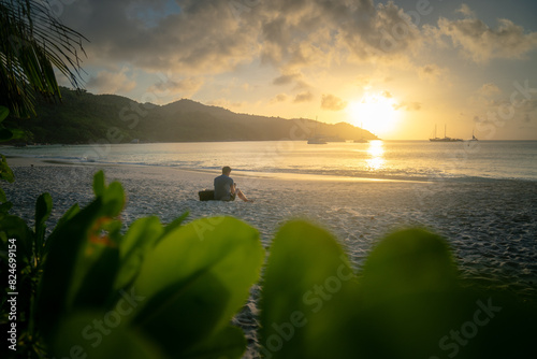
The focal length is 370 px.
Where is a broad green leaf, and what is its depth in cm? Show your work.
Pixel: (69, 261)
Endpoints: (45, 333), (97, 198)
Span in pixels = sqrt((97 - 45)^2 + (333 - 198)^2) = 145 px
Actual span ≈ 13.0 cm
Distance = focal length * actual span / span in pixels = 370 * 13.0 / 145 = 33.2 cm
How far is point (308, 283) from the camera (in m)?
0.329
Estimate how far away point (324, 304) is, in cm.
32.9
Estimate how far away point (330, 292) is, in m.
0.330
